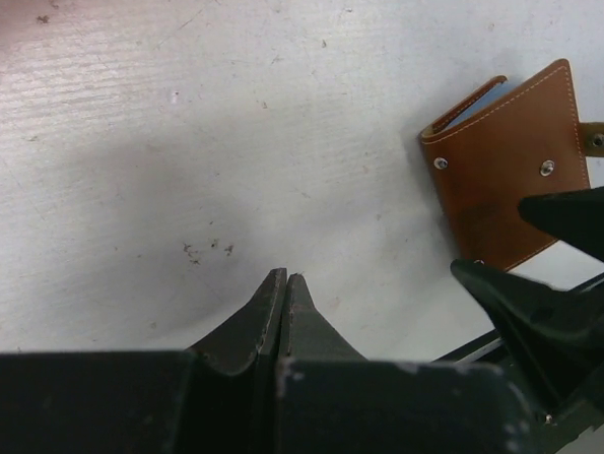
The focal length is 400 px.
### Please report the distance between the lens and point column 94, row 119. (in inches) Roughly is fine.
Approximately 6 in.

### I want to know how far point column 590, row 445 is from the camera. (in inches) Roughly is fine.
Approximately 15 in.

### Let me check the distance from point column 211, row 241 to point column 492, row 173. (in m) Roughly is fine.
Approximately 0.15 m.

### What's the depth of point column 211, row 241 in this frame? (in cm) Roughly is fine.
Approximately 18 cm.

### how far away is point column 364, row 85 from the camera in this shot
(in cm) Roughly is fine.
Approximately 19 cm.

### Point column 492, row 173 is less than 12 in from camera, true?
Yes.

